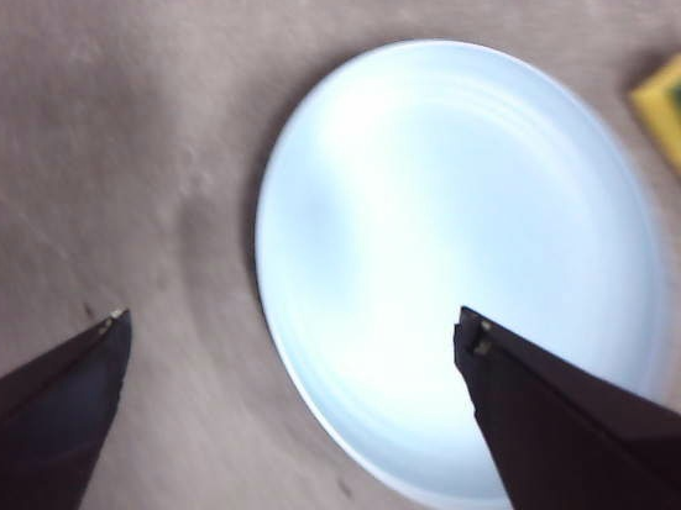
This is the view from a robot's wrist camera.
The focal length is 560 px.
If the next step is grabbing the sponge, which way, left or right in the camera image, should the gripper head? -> right
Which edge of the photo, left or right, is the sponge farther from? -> left
